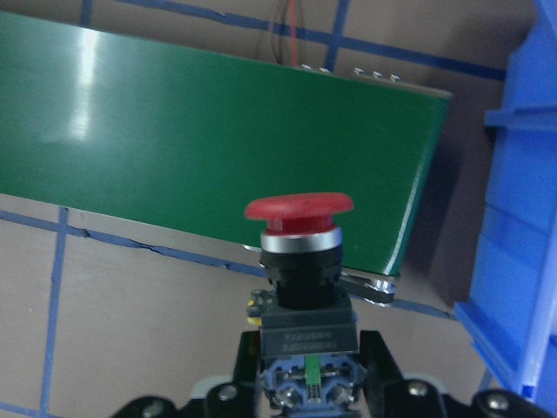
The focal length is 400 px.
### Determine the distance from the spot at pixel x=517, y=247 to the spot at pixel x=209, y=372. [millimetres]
337

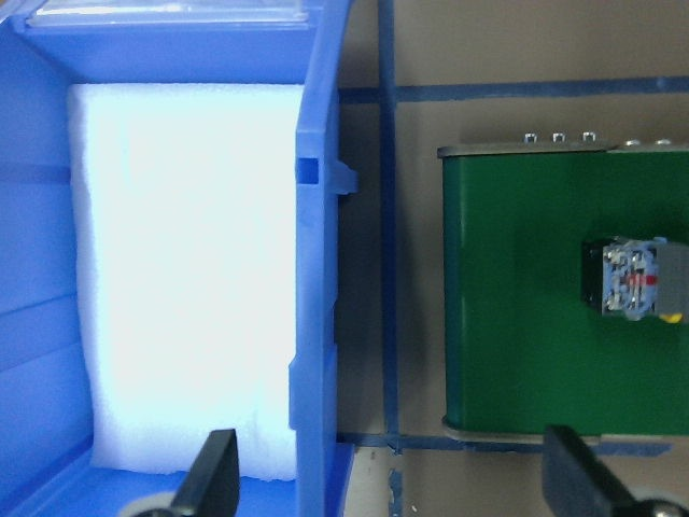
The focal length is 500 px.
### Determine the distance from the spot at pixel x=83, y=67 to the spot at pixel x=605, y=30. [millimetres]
318

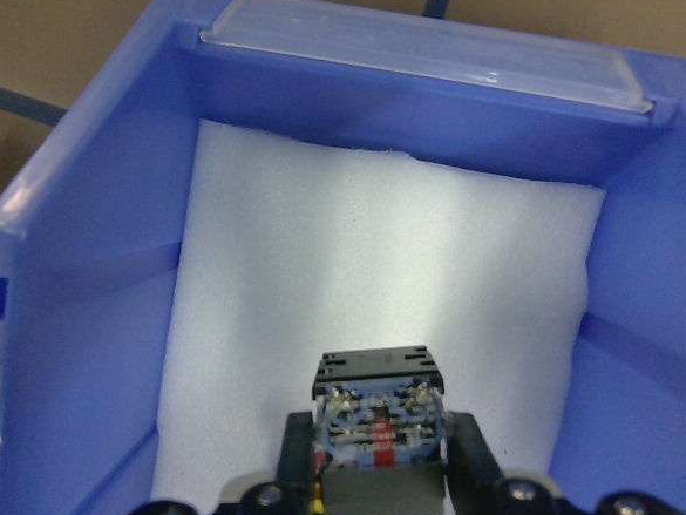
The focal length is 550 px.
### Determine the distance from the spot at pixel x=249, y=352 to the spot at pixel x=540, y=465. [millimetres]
135

